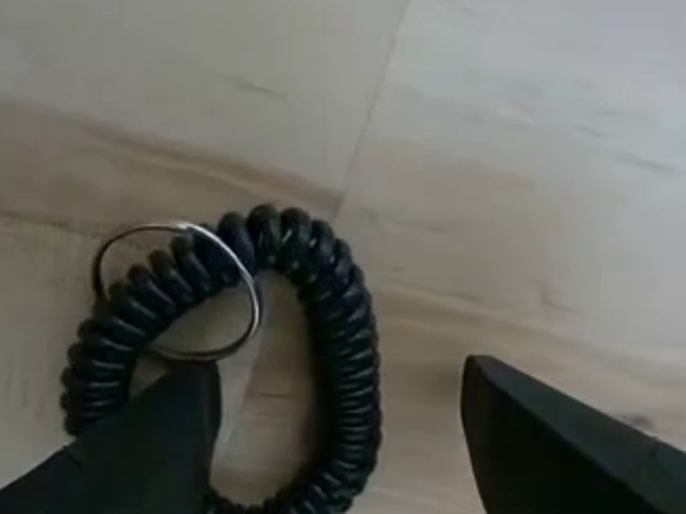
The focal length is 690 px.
Input: Could you estimate how far the black coiled spring keychain at pixel 344,371 is from the fingertips of the gripper? Report lengths in cm.
Output: That's about 0.9cm.
